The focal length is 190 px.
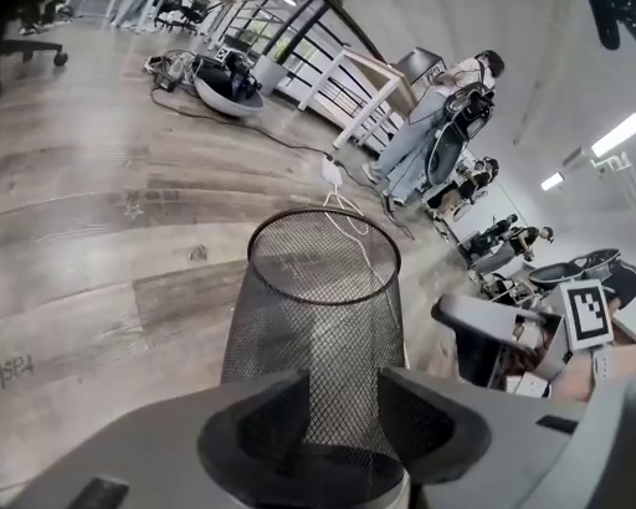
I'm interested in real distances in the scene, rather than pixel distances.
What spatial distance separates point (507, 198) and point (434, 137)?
5.14 meters

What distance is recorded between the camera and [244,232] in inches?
15.99

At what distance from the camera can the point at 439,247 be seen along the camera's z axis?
76.36 inches

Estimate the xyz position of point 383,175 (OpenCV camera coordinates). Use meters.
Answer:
(0.522, -0.664, 1.442)

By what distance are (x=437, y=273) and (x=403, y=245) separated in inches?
18.99

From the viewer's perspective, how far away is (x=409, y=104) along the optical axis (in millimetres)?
1324

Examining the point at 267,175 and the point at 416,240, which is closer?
the point at 267,175

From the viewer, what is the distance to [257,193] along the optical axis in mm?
517

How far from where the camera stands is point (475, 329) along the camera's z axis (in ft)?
0.43

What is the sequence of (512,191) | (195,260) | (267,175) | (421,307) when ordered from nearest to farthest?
(195,260) < (267,175) < (421,307) < (512,191)

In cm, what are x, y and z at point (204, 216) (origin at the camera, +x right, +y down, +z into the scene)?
(-23.6, -8.1, 36.7)

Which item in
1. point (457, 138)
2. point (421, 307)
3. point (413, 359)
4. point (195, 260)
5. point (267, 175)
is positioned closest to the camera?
point (195, 260)

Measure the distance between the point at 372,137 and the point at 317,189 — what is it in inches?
106.64

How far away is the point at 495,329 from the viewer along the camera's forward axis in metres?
0.12

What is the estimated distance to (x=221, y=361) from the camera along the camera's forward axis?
23.5 cm

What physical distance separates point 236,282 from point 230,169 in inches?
14.17

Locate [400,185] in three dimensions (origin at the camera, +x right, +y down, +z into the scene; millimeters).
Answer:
(646, -567, 1379)

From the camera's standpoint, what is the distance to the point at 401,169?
1333 millimetres

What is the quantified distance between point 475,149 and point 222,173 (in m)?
6.35

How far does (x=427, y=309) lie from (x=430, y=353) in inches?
9.63

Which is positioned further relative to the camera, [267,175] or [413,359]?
[267,175]

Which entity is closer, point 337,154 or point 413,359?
point 413,359

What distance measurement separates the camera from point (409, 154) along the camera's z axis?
4.152 ft
